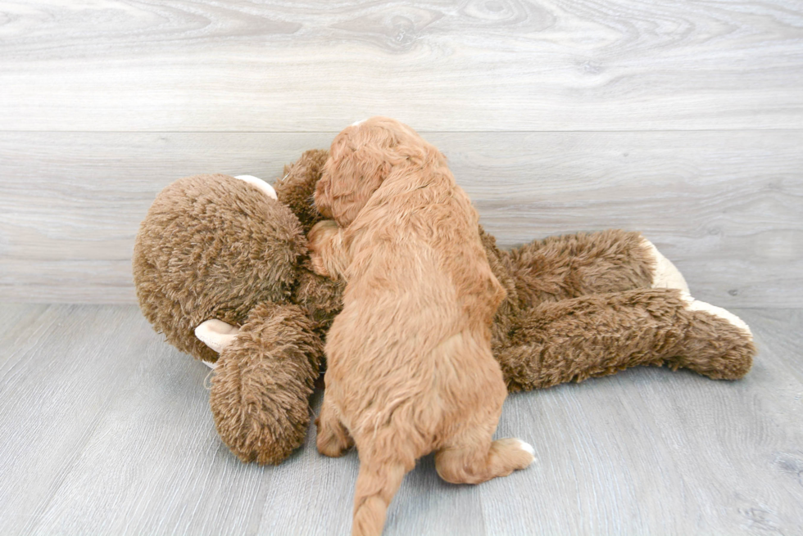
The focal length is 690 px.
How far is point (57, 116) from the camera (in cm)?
65.1
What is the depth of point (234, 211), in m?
0.547
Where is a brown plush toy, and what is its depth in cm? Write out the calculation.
Pixel: (291, 308)
Edge pixels: (138, 288), (748, 332)
Size in the image = √((748 − 138)² + (332 − 288)²) = 612 px
True size ≈ 50.0 cm
Depth = focal length × true size ÷ size in the image = 690 × 50.0 ÷ 612 = 56.4 cm
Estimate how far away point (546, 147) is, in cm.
64.6
